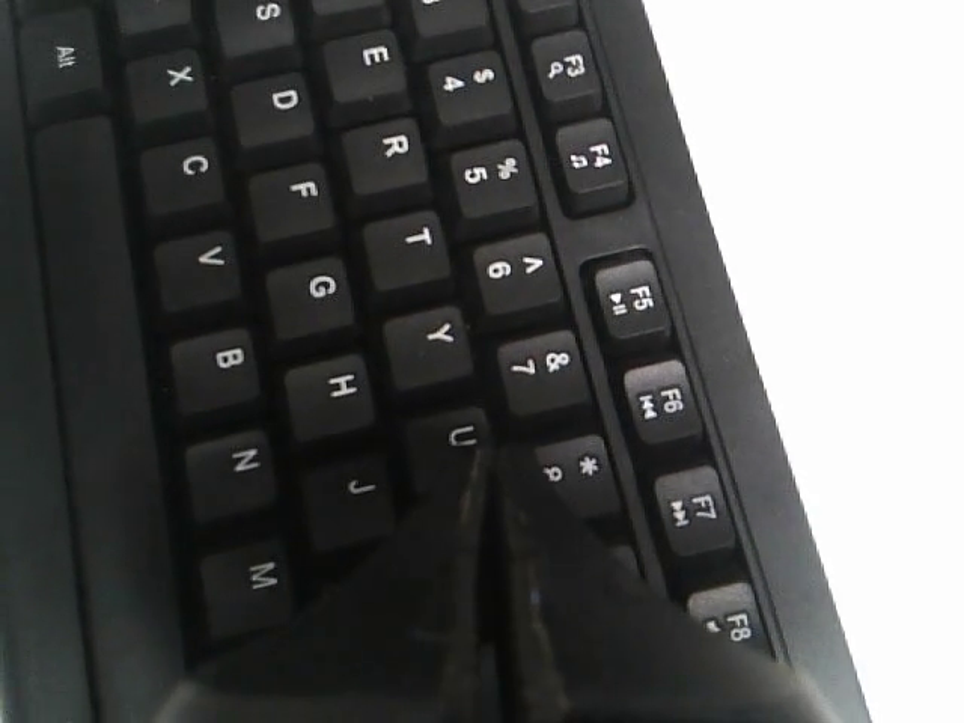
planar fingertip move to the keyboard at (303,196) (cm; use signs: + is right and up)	(-3.4, 4.9)
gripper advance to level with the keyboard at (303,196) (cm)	3.9
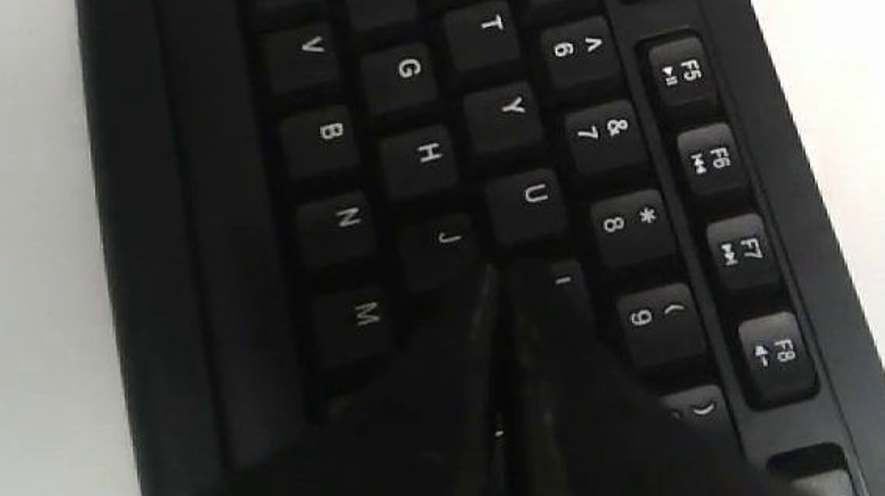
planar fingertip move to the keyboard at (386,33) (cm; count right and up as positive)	(-2.3, 3.8)
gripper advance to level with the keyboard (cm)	6.1
